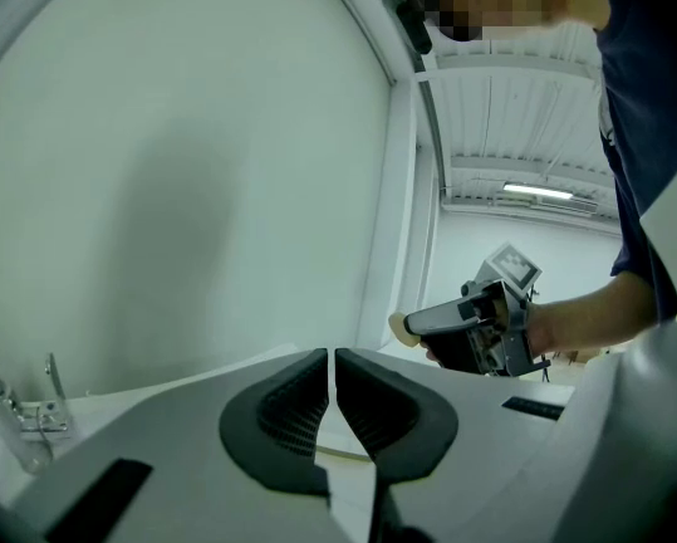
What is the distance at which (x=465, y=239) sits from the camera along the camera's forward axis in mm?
3604

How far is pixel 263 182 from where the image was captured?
0.46 m

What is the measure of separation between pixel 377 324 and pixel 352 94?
1309mm

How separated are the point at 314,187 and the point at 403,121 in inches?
42.07

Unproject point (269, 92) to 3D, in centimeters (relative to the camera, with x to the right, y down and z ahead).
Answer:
(-19.1, -50.8, 38.4)

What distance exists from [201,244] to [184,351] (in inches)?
9.94

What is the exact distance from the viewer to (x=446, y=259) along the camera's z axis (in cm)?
378.4

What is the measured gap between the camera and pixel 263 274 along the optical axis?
524mm

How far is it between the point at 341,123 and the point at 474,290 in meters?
0.84

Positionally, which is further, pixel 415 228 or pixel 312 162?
pixel 415 228

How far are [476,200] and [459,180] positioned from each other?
88.2 cm

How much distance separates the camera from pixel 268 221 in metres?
0.51

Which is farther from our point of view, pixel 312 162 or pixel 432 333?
pixel 312 162

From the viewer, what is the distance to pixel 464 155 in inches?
92.14

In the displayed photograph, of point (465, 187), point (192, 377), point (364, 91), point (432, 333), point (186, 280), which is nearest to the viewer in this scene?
point (432, 333)

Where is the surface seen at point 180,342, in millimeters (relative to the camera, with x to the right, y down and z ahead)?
(-351, 167, 335)

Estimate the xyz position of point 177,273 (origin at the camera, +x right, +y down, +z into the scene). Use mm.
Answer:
(-333, 9, 319)

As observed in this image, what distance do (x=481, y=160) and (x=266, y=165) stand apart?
10.843ft

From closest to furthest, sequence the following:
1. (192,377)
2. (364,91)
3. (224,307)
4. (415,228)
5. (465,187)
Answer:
(192,377)
(224,307)
(364,91)
(415,228)
(465,187)

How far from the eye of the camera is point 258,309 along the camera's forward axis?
529 millimetres

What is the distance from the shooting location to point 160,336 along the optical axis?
295 millimetres

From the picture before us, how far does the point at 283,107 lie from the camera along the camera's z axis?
43.9cm

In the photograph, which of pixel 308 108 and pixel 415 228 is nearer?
pixel 308 108
